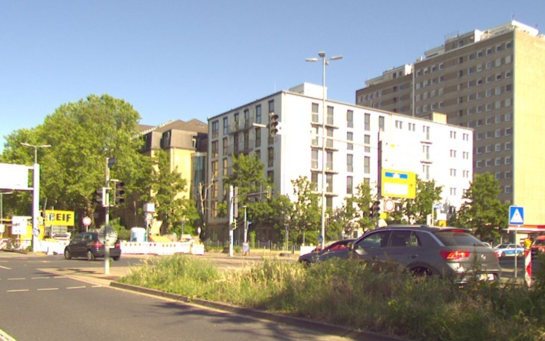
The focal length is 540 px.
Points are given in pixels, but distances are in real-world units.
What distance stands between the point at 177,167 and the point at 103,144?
37.6 ft

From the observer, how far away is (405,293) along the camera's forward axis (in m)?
8.10

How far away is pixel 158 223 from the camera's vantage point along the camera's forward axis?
6817 cm

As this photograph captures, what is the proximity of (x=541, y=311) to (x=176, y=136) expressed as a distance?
75843 millimetres

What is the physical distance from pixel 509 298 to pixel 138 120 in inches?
2904

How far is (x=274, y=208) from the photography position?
6383cm

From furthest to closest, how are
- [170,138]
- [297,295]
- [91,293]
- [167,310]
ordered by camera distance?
[170,138]
[91,293]
[167,310]
[297,295]

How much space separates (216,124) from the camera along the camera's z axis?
77550 millimetres

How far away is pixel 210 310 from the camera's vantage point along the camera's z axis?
1005 centimetres

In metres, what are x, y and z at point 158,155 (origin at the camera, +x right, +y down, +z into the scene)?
(-14.38, -1.85, 68.19)

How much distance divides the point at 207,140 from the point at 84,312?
230 feet

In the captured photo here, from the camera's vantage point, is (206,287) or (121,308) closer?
(121,308)

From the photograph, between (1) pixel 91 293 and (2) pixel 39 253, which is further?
(2) pixel 39 253

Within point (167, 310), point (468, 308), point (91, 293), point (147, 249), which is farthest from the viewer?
point (147, 249)

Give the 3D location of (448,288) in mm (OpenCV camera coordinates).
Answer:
(2604, 1693, 7892)

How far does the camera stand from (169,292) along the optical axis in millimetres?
11861

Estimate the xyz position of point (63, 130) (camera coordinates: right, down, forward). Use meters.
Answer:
(-29.31, -5.42, 76.25)

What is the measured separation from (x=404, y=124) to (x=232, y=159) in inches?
962

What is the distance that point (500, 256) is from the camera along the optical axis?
33.5 feet

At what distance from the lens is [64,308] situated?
35.2 ft

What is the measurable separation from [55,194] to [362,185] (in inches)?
1640

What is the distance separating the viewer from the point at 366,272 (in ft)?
31.1

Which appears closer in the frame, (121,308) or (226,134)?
(121,308)
